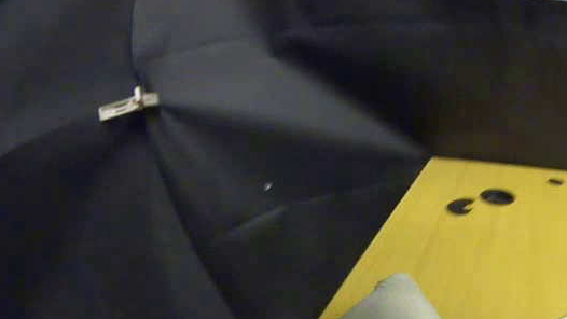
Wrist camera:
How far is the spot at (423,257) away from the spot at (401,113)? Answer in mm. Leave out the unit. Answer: 293
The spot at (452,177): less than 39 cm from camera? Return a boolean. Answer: false
